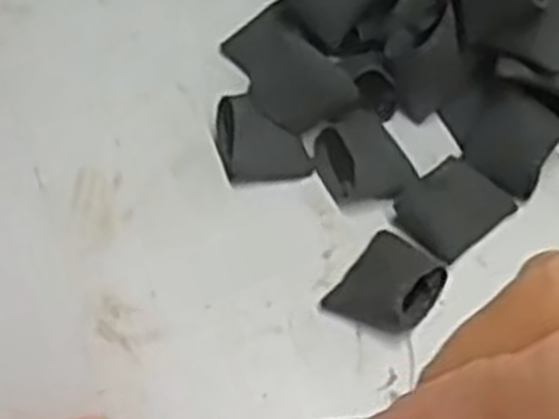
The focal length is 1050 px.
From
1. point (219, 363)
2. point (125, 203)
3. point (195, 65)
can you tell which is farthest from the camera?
point (195, 65)

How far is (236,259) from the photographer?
441mm

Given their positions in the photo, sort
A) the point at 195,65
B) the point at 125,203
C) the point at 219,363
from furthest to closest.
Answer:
the point at 195,65, the point at 125,203, the point at 219,363

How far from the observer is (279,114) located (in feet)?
1.51

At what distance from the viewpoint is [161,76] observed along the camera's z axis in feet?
1.63

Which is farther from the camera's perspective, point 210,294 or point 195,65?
point 195,65

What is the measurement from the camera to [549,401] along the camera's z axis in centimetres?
13.6

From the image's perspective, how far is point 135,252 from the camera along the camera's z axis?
44.1 centimetres

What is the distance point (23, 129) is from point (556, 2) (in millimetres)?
238

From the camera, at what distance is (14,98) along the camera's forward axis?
1.598ft

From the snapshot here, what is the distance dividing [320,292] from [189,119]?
109mm

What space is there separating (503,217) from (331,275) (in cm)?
8.0

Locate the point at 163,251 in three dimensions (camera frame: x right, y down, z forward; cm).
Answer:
(-4.9, 1.8, 44.1)

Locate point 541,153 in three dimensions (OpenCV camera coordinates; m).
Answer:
(0.113, -0.024, 0.459)

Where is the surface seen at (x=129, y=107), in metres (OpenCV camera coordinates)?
(-0.070, -0.047, 0.487)

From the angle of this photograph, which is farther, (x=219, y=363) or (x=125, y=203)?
(x=125, y=203)

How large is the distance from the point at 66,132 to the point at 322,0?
13.0 cm

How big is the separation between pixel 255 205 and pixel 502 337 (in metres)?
0.31

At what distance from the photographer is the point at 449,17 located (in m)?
0.46

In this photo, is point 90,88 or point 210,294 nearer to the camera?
point 210,294

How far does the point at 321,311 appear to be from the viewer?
423 mm

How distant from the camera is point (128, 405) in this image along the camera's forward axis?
0.40 metres

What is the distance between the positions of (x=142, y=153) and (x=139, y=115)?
0.86 inches
